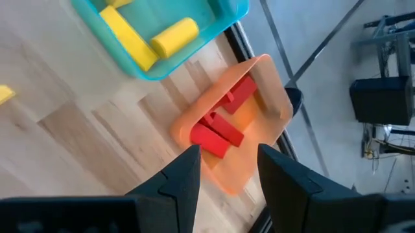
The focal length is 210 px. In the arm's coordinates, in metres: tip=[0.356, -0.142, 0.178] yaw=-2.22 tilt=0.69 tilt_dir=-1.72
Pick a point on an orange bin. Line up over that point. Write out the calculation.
Orange bin: pixel (249, 123)
Spot straight below the gripper: (130, 126)
Error right in the picture: about 0.216 m
Error up in the picture: about -0.005 m
Picture right, in the arm's axes = (cos(yaw), sin(yaw)) = (cos(-2.22), sin(-2.22)) = (-0.605, -0.797)
Picture up, in the arm's axes = (-sin(yaw), cos(yaw)) = (0.797, -0.605)
Move = error right * picture right + error up * picture up = 0.216 * (-0.605, -0.797) + (-0.005) * (0.797, -0.605) = (-0.135, -0.169) m
Target = tip + move = (0.356, -0.142) + (-0.135, -0.169) = (0.221, -0.311) m
Length of the move = sqrt((-0.135)^2 + (-0.169)^2) = 0.216 m
Lined up before the move (within 0.02 m)? 0.216 >= 0.02, so no
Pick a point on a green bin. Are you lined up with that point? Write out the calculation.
Green bin: pixel (162, 32)
Spot straight below the gripper: (130, 126)
Error right in the picture: about 0.031 m
Error up in the picture: about 0.114 m
Picture right, in the arm's axes = (cos(yaw), sin(yaw)) = (cos(-2.22), sin(-2.22)) = (-0.605, -0.797)
Picture up, in the arm's axes = (-sin(yaw), cos(yaw)) = (0.797, -0.605)
Move = error right * picture right + error up * picture up = 0.031 * (-0.605, -0.797) + 0.114 * (0.797, -0.605) = (0.072, -0.094) m
Target = tip + move = (0.356, -0.142) + (0.072, -0.094) = (0.428, -0.236) m
Length of the move = sqrt(0.072^2 + (-0.094)^2) = 0.118 m
Lined up (within 0.02 m)? 0.118 >= 0.02, so no
